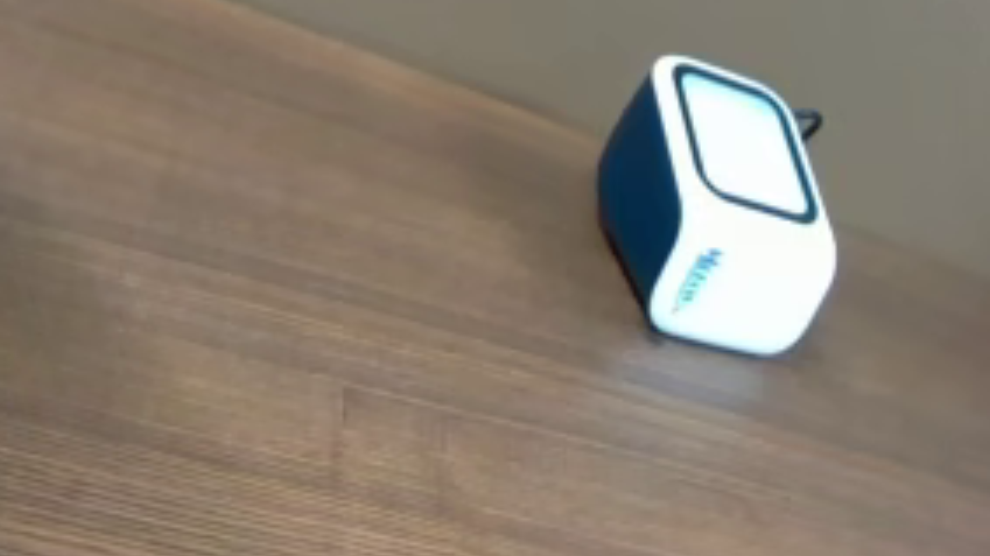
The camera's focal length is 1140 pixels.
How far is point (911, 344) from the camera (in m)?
0.63
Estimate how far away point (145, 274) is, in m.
0.39
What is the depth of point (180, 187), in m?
0.45
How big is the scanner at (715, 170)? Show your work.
Physical span: about 13.9 cm
Edge pixels: (715, 68), (715, 347)
Apparent span = 347 - 68 = 279 px
